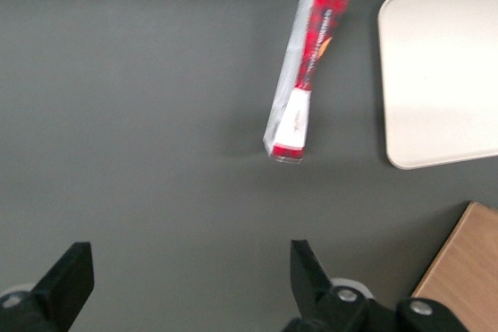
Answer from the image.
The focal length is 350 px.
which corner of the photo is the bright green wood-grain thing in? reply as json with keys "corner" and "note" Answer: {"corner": "bottom right", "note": "the wood-grain thing is brown, not bright green"}
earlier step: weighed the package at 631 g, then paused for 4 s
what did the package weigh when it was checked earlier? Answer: it weighed 631 g.
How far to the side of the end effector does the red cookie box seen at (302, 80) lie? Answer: Right 11.9cm
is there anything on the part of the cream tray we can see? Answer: no, it looks empty
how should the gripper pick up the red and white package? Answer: close gently across its narrow sides so the packaging doesn't get crushed.
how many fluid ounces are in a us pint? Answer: there are 16 us fluid ounces in a us pint.
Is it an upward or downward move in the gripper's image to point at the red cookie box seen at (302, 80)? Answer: Up
